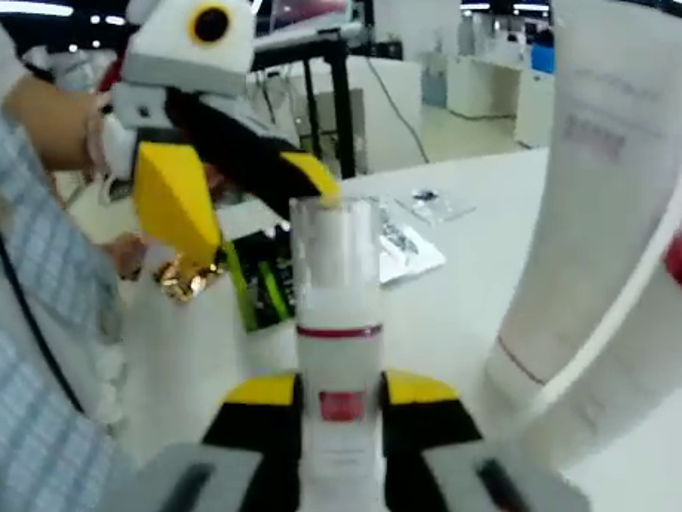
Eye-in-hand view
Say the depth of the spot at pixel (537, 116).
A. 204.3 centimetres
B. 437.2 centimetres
A. 204.3 centimetres
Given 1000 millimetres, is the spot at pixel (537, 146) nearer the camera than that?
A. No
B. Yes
A. No
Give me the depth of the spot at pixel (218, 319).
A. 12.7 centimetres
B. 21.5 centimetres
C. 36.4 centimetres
B. 21.5 centimetres
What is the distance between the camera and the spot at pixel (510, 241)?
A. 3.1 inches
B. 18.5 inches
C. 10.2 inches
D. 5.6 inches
C. 10.2 inches
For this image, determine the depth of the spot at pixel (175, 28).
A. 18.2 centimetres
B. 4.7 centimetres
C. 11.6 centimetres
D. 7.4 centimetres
C. 11.6 centimetres
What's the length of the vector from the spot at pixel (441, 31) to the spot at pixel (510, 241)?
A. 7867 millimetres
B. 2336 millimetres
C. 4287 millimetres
C. 4287 millimetres
